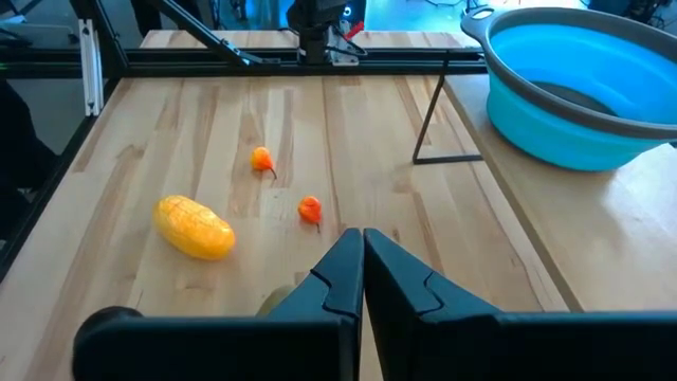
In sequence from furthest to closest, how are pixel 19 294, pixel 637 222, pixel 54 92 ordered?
1. pixel 54 92
2. pixel 19 294
3. pixel 637 222

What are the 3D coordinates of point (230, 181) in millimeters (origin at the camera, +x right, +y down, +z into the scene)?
(-148, -10, 481)

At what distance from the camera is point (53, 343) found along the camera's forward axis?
0.334 meters

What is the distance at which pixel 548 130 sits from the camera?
0.276 m

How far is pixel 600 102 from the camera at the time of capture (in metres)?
0.366

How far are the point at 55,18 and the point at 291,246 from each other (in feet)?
9.352

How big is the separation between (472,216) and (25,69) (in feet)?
2.620

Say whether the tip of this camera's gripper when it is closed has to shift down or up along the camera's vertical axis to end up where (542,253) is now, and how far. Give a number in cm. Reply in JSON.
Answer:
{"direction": "down", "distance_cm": 3.1}

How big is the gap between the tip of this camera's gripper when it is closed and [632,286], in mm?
244

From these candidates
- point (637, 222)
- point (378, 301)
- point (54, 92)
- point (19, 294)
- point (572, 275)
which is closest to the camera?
point (378, 301)

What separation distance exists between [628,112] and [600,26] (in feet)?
0.306

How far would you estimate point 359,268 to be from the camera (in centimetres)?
7.8

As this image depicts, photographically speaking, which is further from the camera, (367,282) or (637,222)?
(637,222)

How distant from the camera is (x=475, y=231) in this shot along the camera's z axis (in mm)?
445

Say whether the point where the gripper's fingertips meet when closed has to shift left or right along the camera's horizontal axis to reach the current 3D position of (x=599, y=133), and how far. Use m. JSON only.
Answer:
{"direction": "right", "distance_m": 0.182}

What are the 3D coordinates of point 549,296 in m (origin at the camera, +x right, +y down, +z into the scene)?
(0.243, 0.123, 0.390)

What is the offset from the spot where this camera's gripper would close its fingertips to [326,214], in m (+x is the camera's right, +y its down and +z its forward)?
(-0.023, 0.015, 0.344)

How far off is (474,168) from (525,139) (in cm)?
21.9

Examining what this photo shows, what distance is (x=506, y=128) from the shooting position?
318mm

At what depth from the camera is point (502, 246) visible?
432 mm

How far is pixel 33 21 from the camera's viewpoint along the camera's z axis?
2.225 meters

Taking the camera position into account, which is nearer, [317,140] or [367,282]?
[367,282]

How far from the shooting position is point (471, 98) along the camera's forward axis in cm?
38.2

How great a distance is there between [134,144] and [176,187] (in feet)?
0.399

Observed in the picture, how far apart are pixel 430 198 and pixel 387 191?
5.9 centimetres

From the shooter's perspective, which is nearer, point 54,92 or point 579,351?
point 579,351

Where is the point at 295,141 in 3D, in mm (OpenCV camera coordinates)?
(-63, -74, 542)
